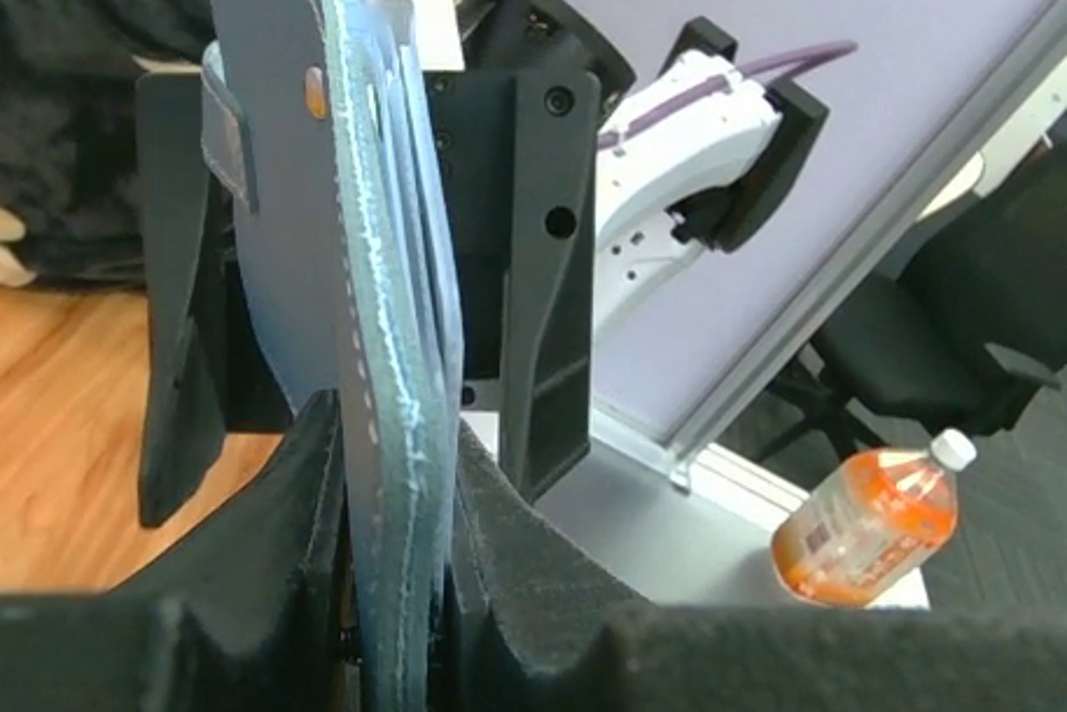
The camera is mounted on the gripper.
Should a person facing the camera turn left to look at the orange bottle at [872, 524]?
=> yes
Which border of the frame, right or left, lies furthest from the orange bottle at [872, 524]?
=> left
